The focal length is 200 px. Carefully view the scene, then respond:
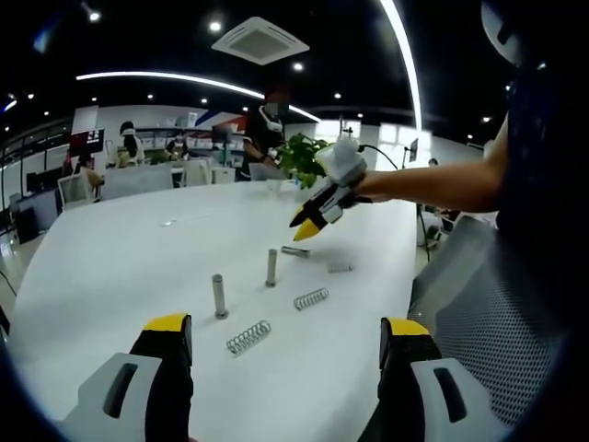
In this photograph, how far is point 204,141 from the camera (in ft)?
13.428

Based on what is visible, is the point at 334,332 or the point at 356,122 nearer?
the point at 334,332

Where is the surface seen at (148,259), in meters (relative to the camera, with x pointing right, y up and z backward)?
(-0.274, -0.059, -0.296)

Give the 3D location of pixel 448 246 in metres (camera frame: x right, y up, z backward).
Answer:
(0.288, -0.033, -0.272)

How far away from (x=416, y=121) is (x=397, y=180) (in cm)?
495.4

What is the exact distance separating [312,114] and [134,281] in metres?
5.726

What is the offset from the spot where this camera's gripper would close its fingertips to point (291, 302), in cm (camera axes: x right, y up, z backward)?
(-0.5, -4.4, -14.1)

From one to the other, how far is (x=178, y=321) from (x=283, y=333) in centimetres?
15.1

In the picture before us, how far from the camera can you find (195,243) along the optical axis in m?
0.389

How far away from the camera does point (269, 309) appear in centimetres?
23.8

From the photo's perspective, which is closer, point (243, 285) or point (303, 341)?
point (303, 341)

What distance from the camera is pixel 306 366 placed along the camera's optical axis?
0.160 metres

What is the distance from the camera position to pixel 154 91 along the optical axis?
109.59 inches

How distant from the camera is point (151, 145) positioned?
3.313 m

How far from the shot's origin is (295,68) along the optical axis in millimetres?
2778

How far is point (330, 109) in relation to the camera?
14.136 feet

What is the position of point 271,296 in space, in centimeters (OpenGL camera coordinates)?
(-2.9, -9.8, -26.4)

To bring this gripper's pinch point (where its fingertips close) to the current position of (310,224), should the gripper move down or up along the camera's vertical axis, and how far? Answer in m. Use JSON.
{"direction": "up", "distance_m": 0.066}

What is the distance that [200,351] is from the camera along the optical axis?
157 millimetres

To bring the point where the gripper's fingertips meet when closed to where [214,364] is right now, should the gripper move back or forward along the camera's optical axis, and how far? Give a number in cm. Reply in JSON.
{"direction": "forward", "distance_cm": 3.2}

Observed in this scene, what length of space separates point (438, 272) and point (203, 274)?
40.4 cm

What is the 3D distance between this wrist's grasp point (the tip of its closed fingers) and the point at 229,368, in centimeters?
10.6

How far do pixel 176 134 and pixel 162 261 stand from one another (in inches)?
187.82

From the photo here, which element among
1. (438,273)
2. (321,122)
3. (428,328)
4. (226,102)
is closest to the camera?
(428,328)

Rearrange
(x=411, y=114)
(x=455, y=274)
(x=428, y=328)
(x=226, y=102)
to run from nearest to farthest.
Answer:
(x=428, y=328) → (x=455, y=274) → (x=411, y=114) → (x=226, y=102)

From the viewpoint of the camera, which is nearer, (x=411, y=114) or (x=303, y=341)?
(x=303, y=341)

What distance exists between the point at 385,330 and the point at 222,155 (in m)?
4.620
